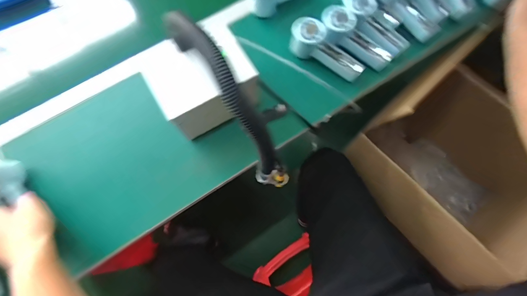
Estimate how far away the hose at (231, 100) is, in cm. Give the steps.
Edge pixels: (177, 11), (283, 186)
Real span ≈ 29.3 cm
Span in pixels = √((283 - 177)² + (186 - 11)²) = 205 px
Focal length ≈ 250 px
Depth = focal length × real span / span in pixels = 250 × 29.3 / 205 = 35.7 cm
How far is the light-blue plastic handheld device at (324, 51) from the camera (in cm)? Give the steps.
Edge pixels: (293, 22), (352, 81)
Real span ≈ 16.9 cm
Span in pixels = √((352 - 293)² + (81 - 22)²) = 83 px
Depth = focal length × real span / span in pixels = 250 × 16.9 / 83 = 50.9 cm
